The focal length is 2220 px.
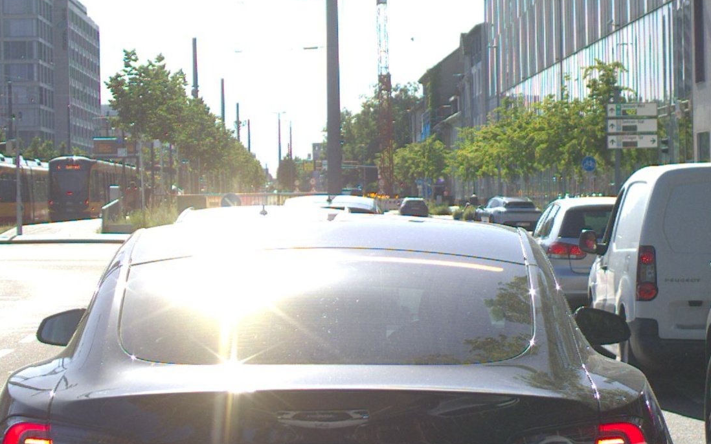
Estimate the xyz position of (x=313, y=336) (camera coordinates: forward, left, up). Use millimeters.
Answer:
(8308, 159, -426)

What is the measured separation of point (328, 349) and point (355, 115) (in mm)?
60437

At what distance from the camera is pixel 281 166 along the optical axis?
62.3 meters

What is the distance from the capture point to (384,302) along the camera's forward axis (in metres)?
5.72

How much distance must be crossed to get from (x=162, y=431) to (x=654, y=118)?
74824mm

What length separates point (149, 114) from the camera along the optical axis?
2903 inches

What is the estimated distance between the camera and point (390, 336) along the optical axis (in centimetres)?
828

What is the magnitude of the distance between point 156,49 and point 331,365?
66.7 meters

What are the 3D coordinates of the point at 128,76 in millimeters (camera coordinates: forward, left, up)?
(74060, 7564, 4810)

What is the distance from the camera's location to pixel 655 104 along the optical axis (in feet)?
260

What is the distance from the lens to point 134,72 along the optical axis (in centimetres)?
7394

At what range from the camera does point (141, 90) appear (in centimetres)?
7373

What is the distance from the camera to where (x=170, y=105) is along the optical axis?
244ft

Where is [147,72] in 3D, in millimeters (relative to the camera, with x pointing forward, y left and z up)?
(74315, 6941, 4984)

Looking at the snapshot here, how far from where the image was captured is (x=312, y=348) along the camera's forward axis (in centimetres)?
814
